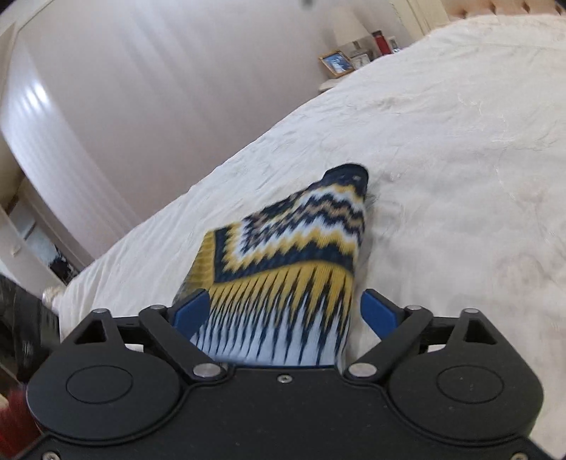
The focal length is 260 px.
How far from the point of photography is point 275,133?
59.8 centimetres

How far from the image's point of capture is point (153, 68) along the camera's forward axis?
2.937 ft

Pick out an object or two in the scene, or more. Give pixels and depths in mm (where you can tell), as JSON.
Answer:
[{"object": "garment", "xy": [294, 255]}, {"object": "white curtained wall", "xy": [159, 88], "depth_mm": 945}]

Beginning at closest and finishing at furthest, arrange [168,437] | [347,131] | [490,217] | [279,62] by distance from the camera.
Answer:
[168,437] < [490,217] < [347,131] < [279,62]

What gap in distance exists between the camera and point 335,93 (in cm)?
59.6

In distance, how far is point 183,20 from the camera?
85.8 cm

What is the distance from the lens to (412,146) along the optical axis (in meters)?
0.288

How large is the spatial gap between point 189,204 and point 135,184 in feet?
2.341

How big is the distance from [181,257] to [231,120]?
936 mm

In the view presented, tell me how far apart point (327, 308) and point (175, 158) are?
3.693ft

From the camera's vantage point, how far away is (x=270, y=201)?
376mm

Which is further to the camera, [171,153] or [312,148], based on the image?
[171,153]

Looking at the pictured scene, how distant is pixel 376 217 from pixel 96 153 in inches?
47.53

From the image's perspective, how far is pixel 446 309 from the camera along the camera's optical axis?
5.61 inches

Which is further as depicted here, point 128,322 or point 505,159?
point 505,159

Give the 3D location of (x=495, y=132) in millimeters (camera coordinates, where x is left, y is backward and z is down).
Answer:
(-246, -221, -122)

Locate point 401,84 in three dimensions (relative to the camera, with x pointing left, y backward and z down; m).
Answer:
(-0.236, -0.447, -0.313)

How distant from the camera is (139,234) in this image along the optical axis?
556mm
